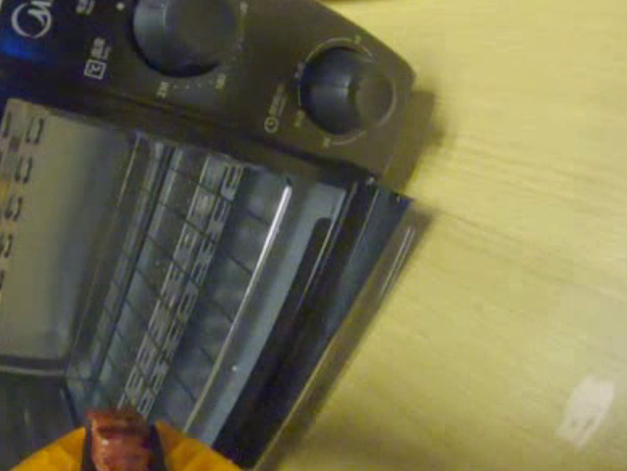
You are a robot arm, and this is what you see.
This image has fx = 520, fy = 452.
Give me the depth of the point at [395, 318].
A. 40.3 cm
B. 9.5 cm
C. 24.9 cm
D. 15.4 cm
C
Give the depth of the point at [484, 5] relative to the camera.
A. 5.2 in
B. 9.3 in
B
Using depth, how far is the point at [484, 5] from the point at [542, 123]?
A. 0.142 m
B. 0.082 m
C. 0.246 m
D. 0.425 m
B
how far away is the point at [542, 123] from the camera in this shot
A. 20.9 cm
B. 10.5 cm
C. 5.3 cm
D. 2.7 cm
A
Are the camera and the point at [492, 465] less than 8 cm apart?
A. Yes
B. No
B
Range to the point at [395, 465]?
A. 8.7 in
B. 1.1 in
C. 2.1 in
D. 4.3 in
A
